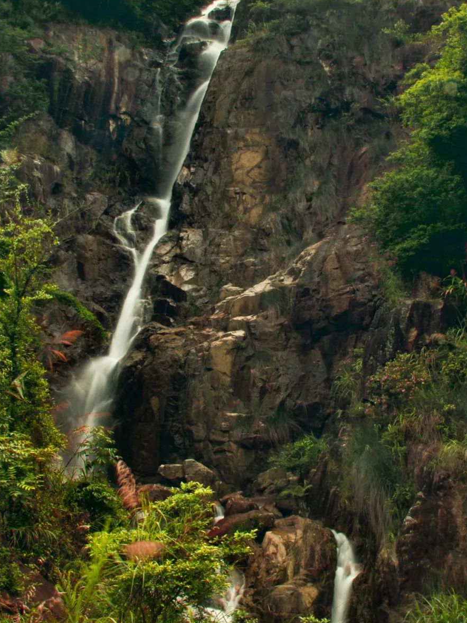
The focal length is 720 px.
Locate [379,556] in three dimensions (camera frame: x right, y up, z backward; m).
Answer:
(2.49, -4.19, -12.39)

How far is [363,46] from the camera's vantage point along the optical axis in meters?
24.3

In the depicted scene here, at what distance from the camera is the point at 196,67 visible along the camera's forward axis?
28448 millimetres

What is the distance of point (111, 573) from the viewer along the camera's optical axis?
847 centimetres

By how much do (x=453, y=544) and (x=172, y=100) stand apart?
20.8 m

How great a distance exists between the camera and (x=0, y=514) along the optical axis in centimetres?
1152

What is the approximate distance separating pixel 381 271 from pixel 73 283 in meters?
9.94

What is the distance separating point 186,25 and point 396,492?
79.8 feet

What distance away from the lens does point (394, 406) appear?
14621mm

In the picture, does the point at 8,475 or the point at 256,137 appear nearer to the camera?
the point at 8,475

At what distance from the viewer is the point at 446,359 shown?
14620mm

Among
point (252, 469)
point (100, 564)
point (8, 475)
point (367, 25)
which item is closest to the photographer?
point (100, 564)

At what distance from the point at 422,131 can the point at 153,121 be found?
12924 mm

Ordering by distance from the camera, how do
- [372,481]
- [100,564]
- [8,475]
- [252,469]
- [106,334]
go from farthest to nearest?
[106,334], [252,469], [372,481], [8,475], [100,564]

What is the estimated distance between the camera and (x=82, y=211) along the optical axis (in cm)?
2445

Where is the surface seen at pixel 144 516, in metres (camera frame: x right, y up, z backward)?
(-1.16, -2.68, -9.39)

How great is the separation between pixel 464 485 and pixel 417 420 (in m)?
2.01

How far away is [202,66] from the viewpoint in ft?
93.1

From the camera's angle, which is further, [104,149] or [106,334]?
[104,149]

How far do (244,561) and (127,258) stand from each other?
12.3 metres

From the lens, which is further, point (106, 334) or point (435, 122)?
point (106, 334)

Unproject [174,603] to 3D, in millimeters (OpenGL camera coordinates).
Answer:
(-671, -3311, -8169)

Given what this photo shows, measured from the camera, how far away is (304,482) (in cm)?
1523
